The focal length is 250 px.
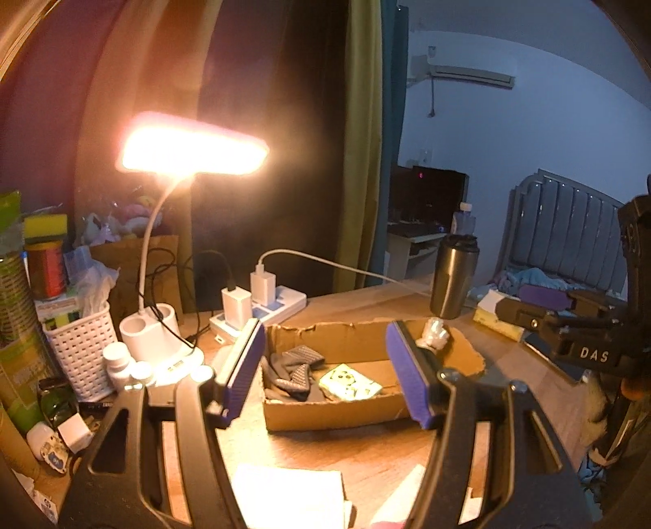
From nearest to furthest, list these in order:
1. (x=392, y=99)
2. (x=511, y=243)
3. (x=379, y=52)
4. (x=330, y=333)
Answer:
(x=330, y=333), (x=379, y=52), (x=392, y=99), (x=511, y=243)

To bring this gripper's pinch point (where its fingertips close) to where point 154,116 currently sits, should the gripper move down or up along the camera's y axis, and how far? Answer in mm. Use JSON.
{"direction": "up", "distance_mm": 122}

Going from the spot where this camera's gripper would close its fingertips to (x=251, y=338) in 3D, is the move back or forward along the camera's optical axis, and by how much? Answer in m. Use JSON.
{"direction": "back", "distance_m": 0.030}

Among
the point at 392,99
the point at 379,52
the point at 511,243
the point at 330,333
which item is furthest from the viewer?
the point at 511,243

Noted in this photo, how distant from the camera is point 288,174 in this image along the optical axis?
866mm

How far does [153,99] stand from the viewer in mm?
311

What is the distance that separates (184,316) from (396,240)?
42.99 inches

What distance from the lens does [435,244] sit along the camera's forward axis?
158.1cm

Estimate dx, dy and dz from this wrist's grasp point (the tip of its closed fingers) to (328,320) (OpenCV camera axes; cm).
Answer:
(0.9, 7.3, 33.2)

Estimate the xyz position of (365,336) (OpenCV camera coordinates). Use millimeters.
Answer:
(58, 102, 333)

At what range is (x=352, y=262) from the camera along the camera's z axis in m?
1.058

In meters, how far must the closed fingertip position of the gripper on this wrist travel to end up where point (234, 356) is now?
0.055

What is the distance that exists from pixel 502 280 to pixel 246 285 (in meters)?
1.733

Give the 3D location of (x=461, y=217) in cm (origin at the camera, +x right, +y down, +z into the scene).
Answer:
(34.5, -11.4, 55.0)

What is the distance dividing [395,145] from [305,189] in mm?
969

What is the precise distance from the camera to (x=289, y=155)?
0.861 metres

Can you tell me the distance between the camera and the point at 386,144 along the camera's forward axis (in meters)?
1.031

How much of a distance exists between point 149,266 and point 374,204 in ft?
3.058

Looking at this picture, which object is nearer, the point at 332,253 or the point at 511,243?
the point at 332,253

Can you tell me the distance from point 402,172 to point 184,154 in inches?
65.50

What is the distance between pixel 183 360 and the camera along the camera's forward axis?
0.289m

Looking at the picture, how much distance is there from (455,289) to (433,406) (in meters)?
0.441

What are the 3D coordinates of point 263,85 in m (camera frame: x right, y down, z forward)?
(-0.228, -0.673, 0.752)

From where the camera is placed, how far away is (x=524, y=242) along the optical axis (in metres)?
1.574

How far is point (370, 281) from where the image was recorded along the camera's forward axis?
1.196 metres

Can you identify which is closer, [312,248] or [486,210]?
[312,248]

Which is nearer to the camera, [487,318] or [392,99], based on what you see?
[487,318]
